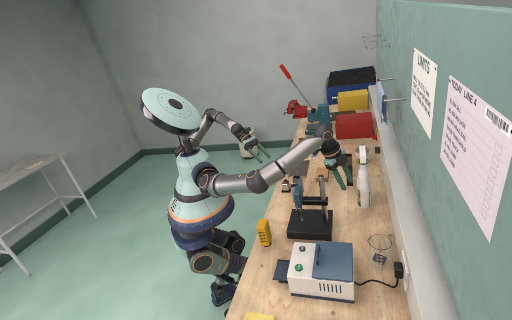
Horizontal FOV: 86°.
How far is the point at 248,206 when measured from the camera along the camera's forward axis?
2.84 meters

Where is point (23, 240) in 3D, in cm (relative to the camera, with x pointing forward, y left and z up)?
(295.9, 250.3, -86.7)

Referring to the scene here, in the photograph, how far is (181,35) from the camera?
3511 mm

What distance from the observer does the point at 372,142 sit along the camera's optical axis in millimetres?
1733

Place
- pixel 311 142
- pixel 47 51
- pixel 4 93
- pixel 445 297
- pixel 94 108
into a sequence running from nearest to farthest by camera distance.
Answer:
pixel 445 297
pixel 311 142
pixel 4 93
pixel 47 51
pixel 94 108

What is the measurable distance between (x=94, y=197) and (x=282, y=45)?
314.4 cm

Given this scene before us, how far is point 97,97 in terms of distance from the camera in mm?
3889

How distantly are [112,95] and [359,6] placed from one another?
11.585 feet

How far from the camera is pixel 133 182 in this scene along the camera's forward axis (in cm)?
388.0

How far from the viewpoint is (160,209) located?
10.246 ft

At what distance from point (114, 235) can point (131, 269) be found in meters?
0.65

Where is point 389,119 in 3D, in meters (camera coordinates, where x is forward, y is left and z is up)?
(1.649, -0.801, 0.243)

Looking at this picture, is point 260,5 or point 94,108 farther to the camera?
point 94,108

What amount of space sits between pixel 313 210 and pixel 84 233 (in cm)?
284.3

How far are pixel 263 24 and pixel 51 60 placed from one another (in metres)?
2.58

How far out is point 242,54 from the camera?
11.205 feet

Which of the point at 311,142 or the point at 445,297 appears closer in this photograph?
the point at 445,297

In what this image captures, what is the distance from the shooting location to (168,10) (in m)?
3.40

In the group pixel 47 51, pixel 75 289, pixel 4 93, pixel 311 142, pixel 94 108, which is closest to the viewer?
pixel 311 142

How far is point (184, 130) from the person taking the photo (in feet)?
3.91

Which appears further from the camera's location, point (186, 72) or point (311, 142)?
point (186, 72)

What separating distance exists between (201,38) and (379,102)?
9.210 ft

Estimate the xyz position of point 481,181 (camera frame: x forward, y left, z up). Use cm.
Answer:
(48.0, -39.3, -3.8)
